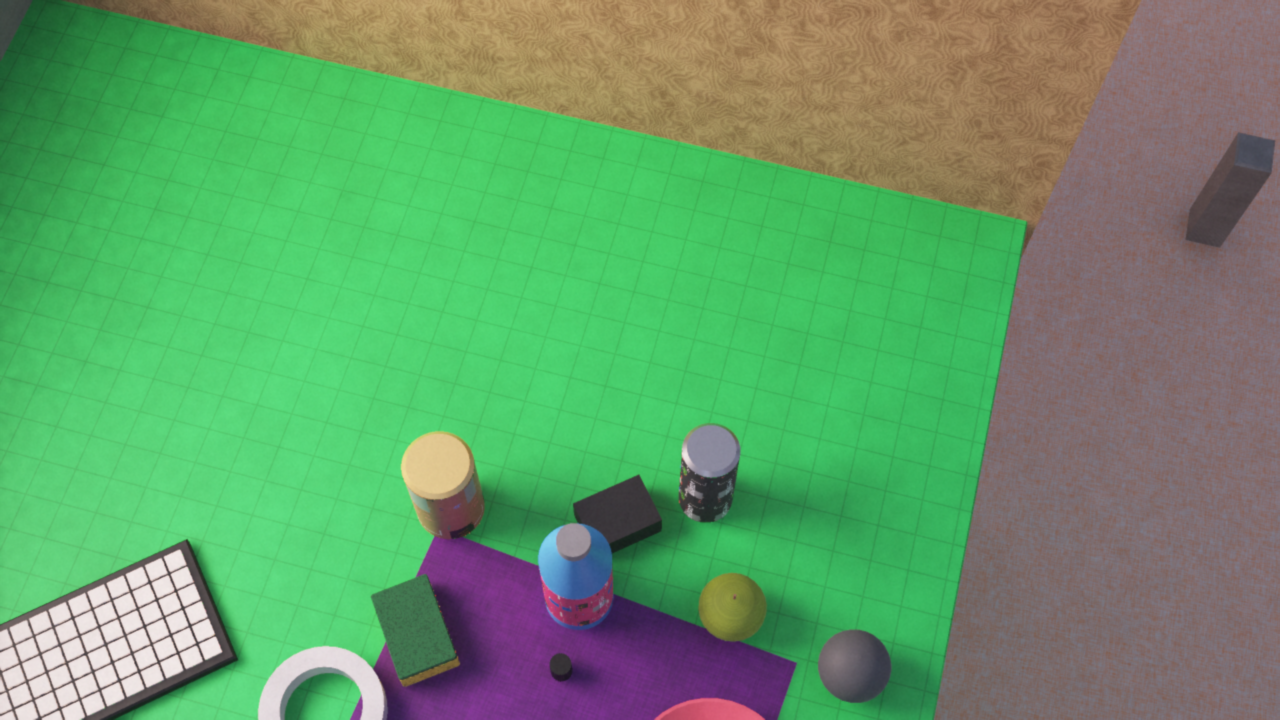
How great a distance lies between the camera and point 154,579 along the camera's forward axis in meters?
1.512

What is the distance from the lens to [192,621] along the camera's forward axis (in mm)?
1493

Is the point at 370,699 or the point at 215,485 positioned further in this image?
the point at 215,485

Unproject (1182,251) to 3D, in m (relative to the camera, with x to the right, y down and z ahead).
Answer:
(0.900, -0.180, 2.648)

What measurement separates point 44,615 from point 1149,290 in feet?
5.985

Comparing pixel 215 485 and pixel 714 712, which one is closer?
pixel 714 712

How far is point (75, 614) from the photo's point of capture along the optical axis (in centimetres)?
149.5

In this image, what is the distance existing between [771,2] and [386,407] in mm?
549

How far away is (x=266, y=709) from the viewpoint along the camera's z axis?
145.1cm

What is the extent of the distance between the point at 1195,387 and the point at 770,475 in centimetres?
123.2

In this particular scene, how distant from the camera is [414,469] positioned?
1.444 metres

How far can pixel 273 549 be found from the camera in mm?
1541

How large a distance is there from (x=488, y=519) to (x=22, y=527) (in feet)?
1.483

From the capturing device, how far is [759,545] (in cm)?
154.4

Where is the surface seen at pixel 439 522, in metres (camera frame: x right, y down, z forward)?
(-0.188, 0.152, 1.496)

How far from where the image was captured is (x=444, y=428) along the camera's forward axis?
1594 mm

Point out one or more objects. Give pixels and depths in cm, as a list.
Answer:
- block [620,513]: 152.1 cm
- cap [560,667]: 146.5 cm
